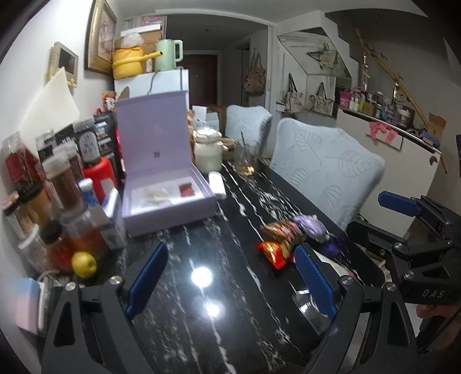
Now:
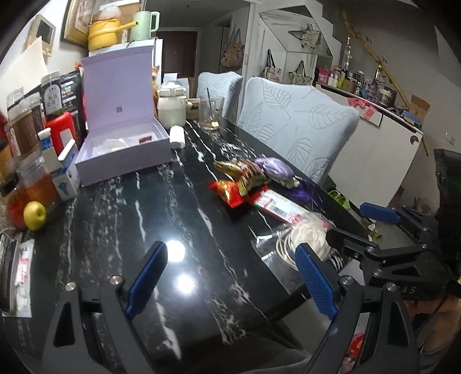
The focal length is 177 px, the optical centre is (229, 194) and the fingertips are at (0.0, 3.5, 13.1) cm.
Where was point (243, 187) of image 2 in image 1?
[287, 251]
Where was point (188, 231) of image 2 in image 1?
[240, 288]
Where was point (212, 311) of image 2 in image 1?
[262, 349]
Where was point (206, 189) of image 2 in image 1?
[253, 247]
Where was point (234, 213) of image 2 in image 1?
[278, 271]
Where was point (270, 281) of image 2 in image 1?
[305, 325]
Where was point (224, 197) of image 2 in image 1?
[270, 258]
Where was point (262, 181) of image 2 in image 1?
[299, 238]
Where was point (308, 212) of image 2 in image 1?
[337, 265]
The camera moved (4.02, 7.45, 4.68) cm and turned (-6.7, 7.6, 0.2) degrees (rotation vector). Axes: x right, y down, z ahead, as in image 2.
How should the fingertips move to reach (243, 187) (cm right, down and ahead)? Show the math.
Match in image 1: (287, 251)
Lens distortion: too large to triangulate
Depth ≈ 26.8 cm
Right of the camera = (x - centre x) × depth / focal length = (243 - 229) × 26.8 / 177 = 2.1 cm
Down from the camera = (y - centre y) × depth / focal length = (187 - 194) × 26.8 / 177 = -1.1 cm
Offset = (right, down, depth) - fingertips = (2.1, -1.1, 26.8) - (0.0, 3.5, 13.1) = (2.1, -4.6, 13.7) cm
Between the fingers? no
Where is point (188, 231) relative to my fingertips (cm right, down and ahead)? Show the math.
Match in image 1: (240, 288)
Lens distortion: too large to triangulate
Depth ≈ 24.0 cm
Right of the camera ≈ -5.8 cm
Down from the camera ≈ 5.1 cm
Offset = (right, down, depth) - fingertips = (-5.8, 5.1, 24.0) - (0.0, 3.5, 13.1) = (-5.8, 1.6, 10.9) cm
Between the fingers? no
